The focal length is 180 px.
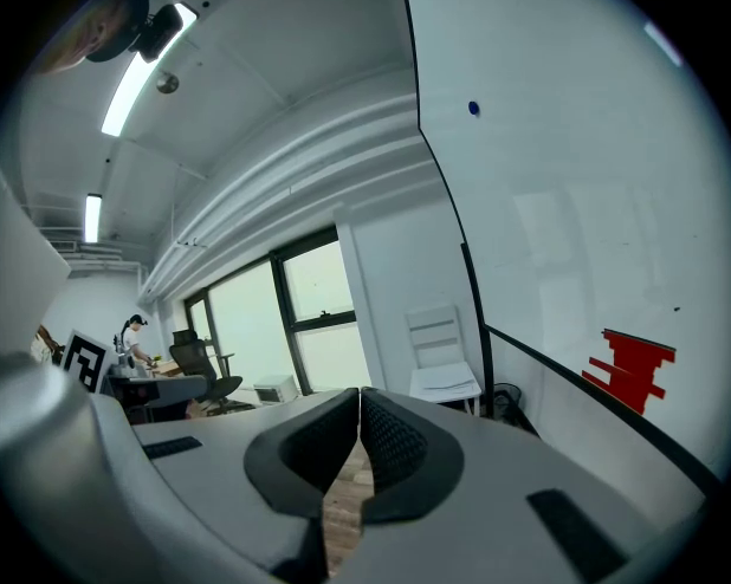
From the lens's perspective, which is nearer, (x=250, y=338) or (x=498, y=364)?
(x=498, y=364)

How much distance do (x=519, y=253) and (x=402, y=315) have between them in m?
1.007

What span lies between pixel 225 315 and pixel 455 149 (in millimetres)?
3089

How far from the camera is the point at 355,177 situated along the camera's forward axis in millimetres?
1350

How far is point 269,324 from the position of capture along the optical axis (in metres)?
1.980

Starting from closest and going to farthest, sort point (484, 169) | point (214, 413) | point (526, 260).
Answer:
1. point (526, 260)
2. point (484, 169)
3. point (214, 413)

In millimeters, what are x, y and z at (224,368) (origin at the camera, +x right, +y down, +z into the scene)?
(-2275, 1215, 2286)

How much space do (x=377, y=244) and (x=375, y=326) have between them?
62.8 centimetres

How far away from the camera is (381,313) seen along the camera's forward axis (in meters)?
1.330

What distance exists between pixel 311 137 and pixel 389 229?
81.0cm

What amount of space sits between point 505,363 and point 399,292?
93.4cm

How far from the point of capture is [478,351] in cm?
112.4

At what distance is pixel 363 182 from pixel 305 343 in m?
1.682

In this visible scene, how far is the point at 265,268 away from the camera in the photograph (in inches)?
78.38

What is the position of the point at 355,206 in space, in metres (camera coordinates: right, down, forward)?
(-0.079, -0.695, 1.377)

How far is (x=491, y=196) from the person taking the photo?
14.04 inches

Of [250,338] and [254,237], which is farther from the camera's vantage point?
[250,338]

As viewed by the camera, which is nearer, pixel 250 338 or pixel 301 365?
pixel 301 365

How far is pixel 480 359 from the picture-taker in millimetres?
1115

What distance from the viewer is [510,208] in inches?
11.81

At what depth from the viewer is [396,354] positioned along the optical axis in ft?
4.263

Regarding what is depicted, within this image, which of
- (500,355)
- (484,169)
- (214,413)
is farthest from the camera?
(214,413)

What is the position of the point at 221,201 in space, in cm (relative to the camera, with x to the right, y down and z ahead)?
(-112.7, -72.8, 110.6)
